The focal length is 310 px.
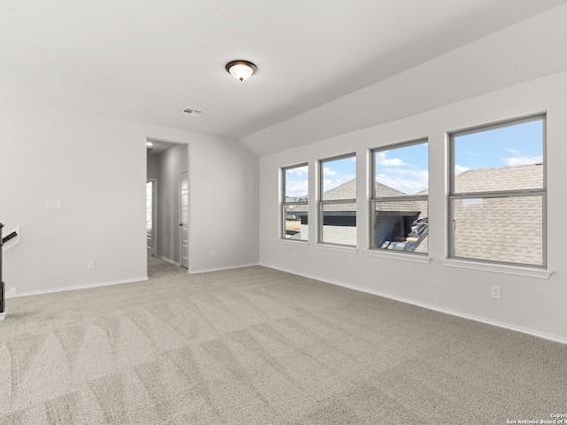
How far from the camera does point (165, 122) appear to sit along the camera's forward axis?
5.02 meters

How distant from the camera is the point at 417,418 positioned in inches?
67.0

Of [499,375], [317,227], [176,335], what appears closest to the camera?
[499,375]

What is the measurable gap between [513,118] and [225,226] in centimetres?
469

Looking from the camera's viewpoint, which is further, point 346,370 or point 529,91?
point 529,91

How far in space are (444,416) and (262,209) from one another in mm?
5138

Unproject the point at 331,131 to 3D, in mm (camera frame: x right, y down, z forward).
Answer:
(747, -1268, 4830)

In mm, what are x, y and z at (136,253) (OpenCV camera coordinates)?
(-2446, 677, 4975)

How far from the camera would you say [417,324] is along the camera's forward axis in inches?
122

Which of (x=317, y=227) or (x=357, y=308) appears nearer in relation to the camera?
(x=357, y=308)

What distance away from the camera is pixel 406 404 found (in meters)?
1.83

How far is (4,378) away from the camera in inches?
78.6

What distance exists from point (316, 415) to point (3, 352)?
251cm

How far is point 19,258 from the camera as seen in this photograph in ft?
13.2

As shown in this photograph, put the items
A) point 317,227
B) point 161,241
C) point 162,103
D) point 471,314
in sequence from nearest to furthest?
1. point 471,314
2. point 162,103
3. point 317,227
4. point 161,241

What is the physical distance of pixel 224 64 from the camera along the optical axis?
121 inches

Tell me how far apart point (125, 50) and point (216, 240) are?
12.4 feet

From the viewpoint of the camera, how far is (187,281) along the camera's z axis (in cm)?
495

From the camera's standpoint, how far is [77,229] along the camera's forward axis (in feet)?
14.6

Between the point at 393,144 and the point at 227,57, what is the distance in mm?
2458

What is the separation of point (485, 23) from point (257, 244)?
512 centimetres

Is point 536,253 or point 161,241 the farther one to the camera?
point 161,241

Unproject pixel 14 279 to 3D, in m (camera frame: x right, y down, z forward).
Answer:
(-3.62, 0.90, 3.98)
